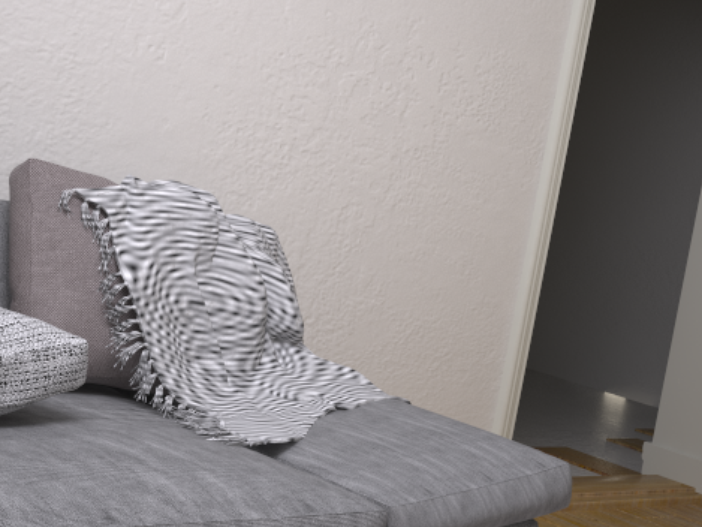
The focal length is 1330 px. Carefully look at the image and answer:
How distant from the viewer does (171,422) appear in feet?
7.25

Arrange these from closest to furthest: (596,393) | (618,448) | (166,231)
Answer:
(166,231)
(618,448)
(596,393)

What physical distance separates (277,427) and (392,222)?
1.29 m

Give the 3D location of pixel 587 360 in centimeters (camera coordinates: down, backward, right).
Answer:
(54, -738, 133)

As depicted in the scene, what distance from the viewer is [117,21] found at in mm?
2843

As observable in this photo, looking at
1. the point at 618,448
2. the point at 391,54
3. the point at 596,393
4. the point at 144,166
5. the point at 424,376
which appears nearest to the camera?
the point at 144,166

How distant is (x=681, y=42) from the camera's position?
709cm

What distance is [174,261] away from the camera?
7.96 ft

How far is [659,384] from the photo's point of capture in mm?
7008

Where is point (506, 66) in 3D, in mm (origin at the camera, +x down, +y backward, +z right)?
(-544, -3629, 430)

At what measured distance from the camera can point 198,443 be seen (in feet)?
6.73

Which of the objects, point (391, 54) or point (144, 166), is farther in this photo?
point (391, 54)

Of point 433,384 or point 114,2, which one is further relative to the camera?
point 433,384

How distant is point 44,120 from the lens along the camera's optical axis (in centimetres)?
277

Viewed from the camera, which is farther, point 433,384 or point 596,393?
point 596,393

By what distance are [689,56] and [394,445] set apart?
5.33 metres

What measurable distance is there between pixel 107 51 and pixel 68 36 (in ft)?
0.31

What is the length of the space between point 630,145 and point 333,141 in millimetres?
4330

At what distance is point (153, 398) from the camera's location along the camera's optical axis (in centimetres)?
227

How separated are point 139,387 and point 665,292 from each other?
5157mm

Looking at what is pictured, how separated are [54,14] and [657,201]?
4.93m

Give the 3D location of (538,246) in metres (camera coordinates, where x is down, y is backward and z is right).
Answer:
(-0.05, -3.80, 0.54)

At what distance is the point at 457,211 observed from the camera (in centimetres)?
360
